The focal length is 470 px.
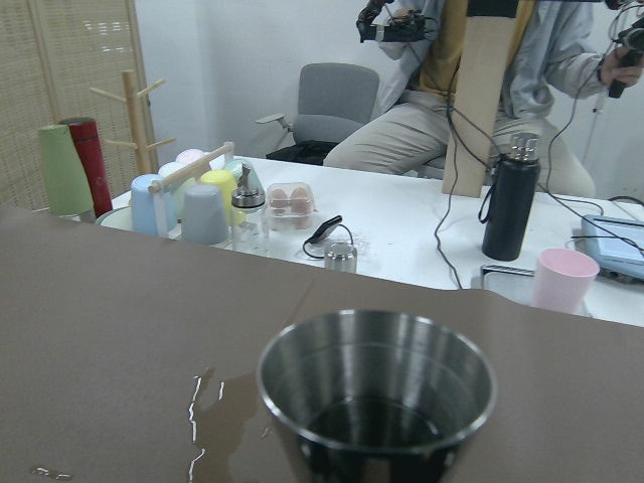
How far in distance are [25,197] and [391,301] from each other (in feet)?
4.365

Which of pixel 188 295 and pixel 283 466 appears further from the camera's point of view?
pixel 188 295

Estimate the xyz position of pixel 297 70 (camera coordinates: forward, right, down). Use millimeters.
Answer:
(2413, -130, -893)

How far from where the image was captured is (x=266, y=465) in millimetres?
375

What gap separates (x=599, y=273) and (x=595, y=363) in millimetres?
411

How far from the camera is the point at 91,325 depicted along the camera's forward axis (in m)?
0.526

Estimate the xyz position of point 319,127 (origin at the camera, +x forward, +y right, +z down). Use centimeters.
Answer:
(233.4, -1.5, -58.3)

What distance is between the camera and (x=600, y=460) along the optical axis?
381 millimetres

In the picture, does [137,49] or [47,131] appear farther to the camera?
[137,49]

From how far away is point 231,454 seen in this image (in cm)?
38.3

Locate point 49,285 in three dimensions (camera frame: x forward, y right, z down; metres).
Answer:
(0.596, -0.348, 0.052)

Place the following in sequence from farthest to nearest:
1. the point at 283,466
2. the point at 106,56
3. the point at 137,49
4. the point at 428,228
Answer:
the point at 137,49
the point at 106,56
the point at 428,228
the point at 283,466

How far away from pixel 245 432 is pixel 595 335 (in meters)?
0.393

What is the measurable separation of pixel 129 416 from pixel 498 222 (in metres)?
0.678

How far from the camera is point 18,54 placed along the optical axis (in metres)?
1.328

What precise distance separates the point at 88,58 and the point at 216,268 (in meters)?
1.337

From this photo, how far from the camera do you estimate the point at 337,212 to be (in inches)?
41.35

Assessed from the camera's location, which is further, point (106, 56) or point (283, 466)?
point (106, 56)

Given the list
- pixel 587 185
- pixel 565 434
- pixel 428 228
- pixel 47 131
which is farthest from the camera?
pixel 587 185

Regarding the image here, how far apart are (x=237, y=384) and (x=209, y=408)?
3.6cm

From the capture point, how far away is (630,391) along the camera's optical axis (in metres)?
0.447

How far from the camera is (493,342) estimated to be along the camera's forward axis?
508 millimetres

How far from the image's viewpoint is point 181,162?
0.822 metres
